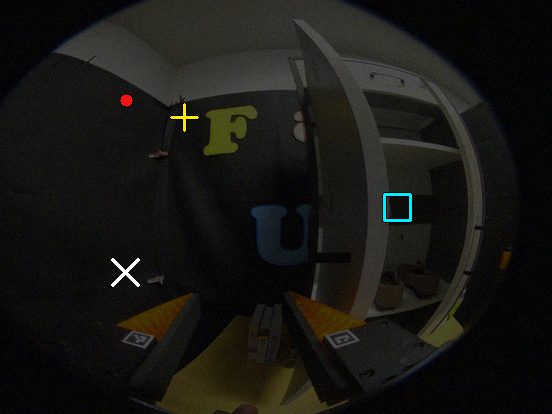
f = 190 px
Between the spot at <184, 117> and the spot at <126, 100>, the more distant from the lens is the spot at <184, 117>.
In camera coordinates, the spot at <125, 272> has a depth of 52.1 cm.
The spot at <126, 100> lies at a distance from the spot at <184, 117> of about 40.6 cm.
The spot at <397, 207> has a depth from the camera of 58.0 cm.
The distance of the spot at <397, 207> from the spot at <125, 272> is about 111.4 cm.
